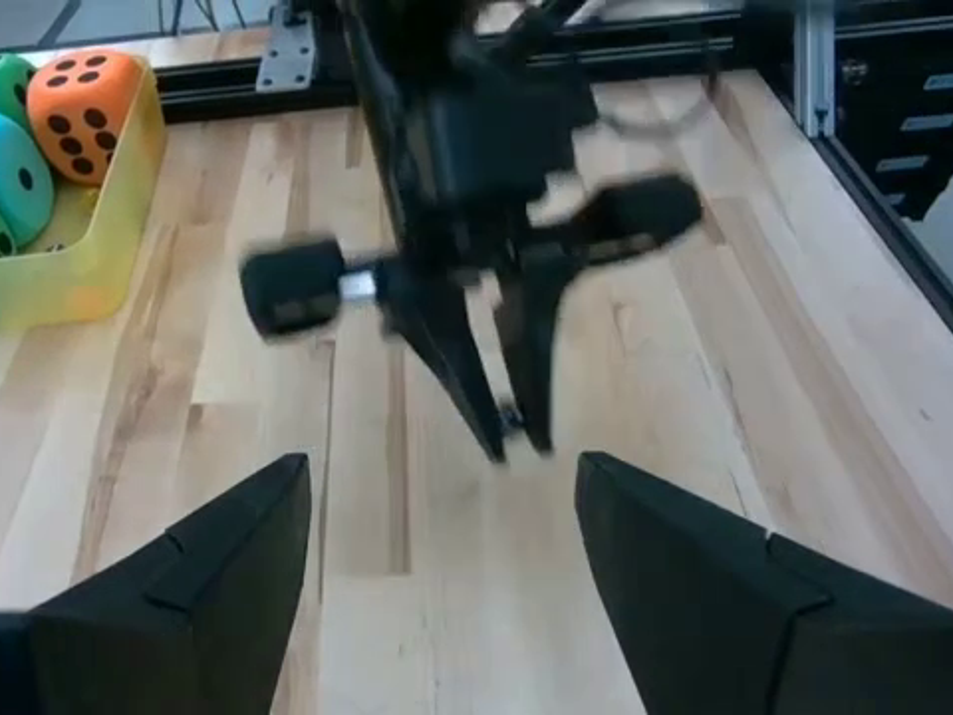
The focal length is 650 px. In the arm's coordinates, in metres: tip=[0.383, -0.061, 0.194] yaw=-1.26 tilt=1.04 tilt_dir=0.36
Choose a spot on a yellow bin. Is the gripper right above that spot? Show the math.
Yellow bin: pixel (46, 286)
Spot straight below the gripper: below the picture
Error right in the picture: about -0.247 m
Error up in the picture: about 0.245 m
Picture right, in the arm's axes = (cos(yaw), sin(yaw)) = (cos(-1.26), sin(-1.26)) = (0.306, -0.952)
Picture up, in the arm's axes = (-sin(yaw), cos(yaw)) = (0.952, 0.306)
Move = error right * picture right + error up * picture up = -0.247 * (0.306, -0.952) + 0.245 * (0.952, 0.306) = (0.158, 0.310) m
New position = tip + move = (0.383, -0.061) + (0.158, 0.310) = (0.541, 0.249) m
Distance to move = sqrt(0.158^2 + 0.310^2) = 0.348 m
Lined up (within 0.02 m)? 0.348 >= 0.02, so no
